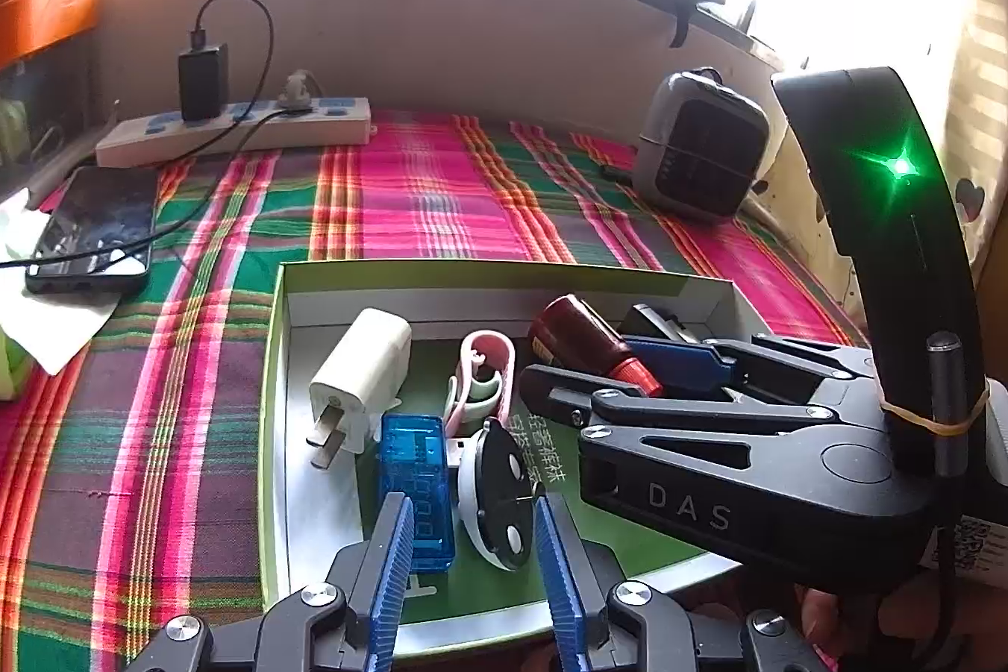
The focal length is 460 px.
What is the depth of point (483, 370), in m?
0.180
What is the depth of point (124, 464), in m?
0.136
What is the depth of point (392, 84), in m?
0.429
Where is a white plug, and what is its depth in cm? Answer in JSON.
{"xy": [357, 383], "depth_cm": 13.7}
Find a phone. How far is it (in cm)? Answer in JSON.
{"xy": [108, 205], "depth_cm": 20.9}
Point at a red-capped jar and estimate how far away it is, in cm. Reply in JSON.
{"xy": [568, 336], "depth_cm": 18.5}
